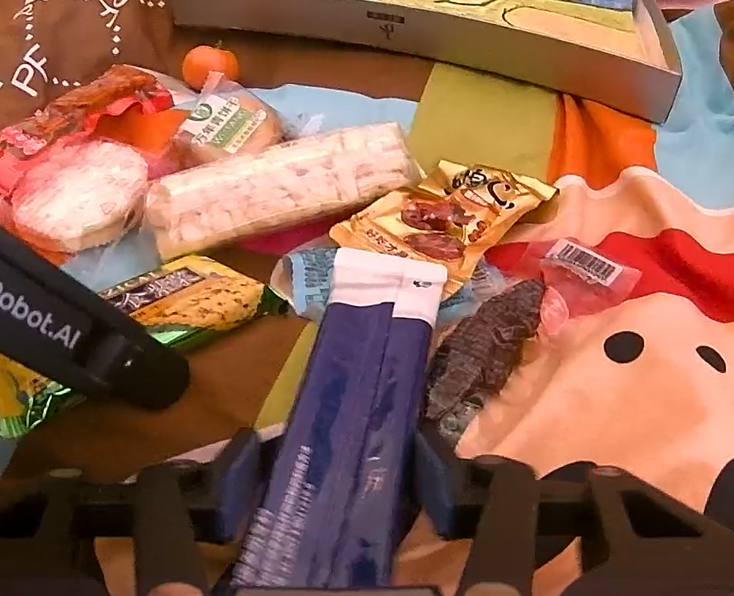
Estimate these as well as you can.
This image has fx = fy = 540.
So how far away from us is pixel (508, 122) in this picture? No need to be exact. Tell me briefly.
Answer: Around 28 cm.
Less than 10 cm from the camera: is that where pixel (601, 174) is?
Answer: no
farther from camera: pixel (54, 503) or pixel (300, 257)? Answer in a sentence.
Answer: That would be pixel (300, 257).
dist pixel (601, 174) to pixel (178, 336)? No need to be exact. Answer in a sentence.
Answer: It comes to 22 cm.
Which is nearer in depth, pixel (106, 275) or pixel (178, 336)? Answer in a sentence.
Answer: Pixel (178, 336) is in front.
Does pixel (256, 254) sit beyond the 10 cm mark from the camera?
Answer: yes
